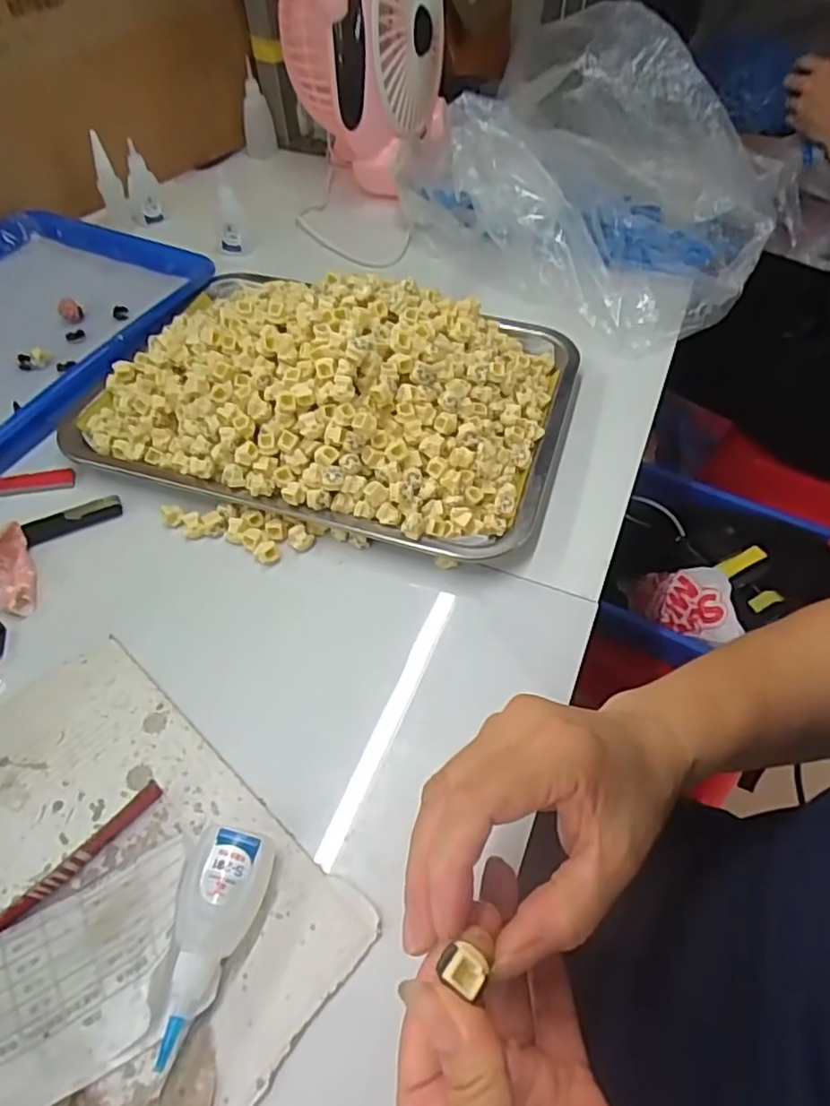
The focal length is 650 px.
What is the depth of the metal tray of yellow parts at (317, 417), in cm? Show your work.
Opposite edges: (116, 363), (548, 484)
Actual size: about 33.3 cm
Apparent size = sqrt((548 - 116)^2 + (484 - 363)^2) = 449 px
Distance = focal length * actual size / apparent size = 650 * 33.3 / 449 = 48.2 cm
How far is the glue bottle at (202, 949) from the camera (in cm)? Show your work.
Opposite edges: (226, 827), (163, 1074)
Actual size: about 11.1 cm
Apparent size = sqrt((226 - 163)^2 + (1074 - 827)^2) = 255 px
Distance = focal length * actual size / apparent size = 650 * 11.1 / 255 = 28.3 cm
